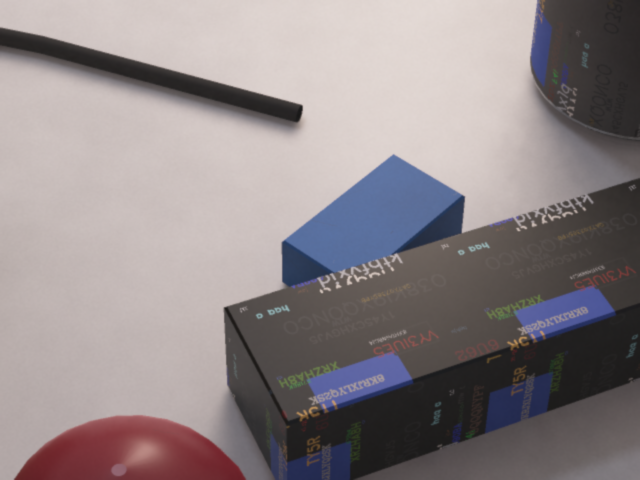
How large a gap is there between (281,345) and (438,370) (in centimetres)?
4.3

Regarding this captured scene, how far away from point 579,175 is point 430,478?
13.4cm

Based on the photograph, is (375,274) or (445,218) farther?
(445,218)

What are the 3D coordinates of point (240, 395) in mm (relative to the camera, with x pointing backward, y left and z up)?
(-479, 22, -44)

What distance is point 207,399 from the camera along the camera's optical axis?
489 millimetres

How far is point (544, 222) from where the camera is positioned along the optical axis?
0.491 meters

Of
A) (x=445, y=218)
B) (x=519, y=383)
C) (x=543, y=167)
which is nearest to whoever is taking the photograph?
(x=519, y=383)

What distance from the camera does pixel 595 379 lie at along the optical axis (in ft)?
1.591

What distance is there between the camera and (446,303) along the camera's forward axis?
0.469 m

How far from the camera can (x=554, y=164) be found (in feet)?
1.837

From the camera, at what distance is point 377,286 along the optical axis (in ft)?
1.551

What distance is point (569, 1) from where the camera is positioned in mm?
541

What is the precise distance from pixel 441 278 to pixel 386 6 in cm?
17.2

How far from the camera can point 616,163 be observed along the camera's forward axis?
0.560 m

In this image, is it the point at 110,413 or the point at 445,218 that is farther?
the point at 445,218

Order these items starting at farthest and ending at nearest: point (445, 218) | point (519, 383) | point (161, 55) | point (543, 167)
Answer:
point (161, 55)
point (543, 167)
point (445, 218)
point (519, 383)

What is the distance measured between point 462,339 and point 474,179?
0.350ft

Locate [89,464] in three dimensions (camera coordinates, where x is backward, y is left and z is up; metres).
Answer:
(-0.391, 0.053, -0.052)

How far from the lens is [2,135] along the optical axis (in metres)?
0.567

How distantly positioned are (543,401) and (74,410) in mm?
133

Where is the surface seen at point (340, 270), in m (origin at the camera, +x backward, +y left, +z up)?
(-0.500, -0.006, -0.009)
